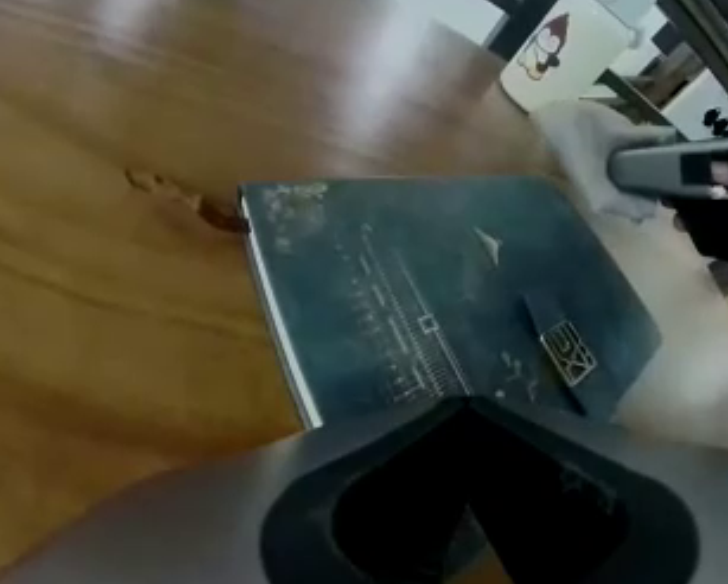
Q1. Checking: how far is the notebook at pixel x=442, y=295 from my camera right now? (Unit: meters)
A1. 0.135

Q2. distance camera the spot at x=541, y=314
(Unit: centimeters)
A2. 14.6

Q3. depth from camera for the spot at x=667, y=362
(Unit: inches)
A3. 7.6

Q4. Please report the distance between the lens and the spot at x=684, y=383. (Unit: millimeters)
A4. 189

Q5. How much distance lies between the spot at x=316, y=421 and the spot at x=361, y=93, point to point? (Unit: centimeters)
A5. 18.9

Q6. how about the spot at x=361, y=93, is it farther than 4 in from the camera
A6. yes

